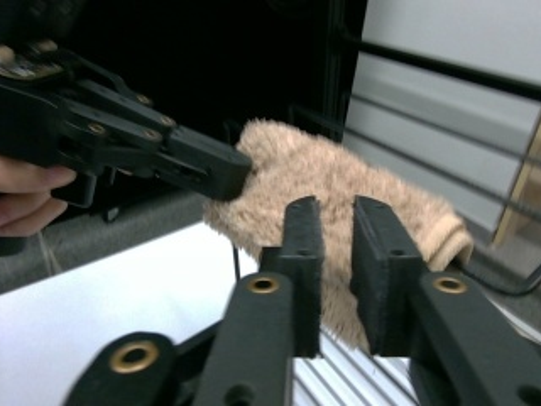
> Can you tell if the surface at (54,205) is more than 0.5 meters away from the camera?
no
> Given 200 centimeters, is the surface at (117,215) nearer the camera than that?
yes
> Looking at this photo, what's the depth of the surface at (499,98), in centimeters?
around 118.0 centimeters
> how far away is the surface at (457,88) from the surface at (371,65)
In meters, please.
around 0.426 meters
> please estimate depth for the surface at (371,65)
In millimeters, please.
around 1591 millimeters
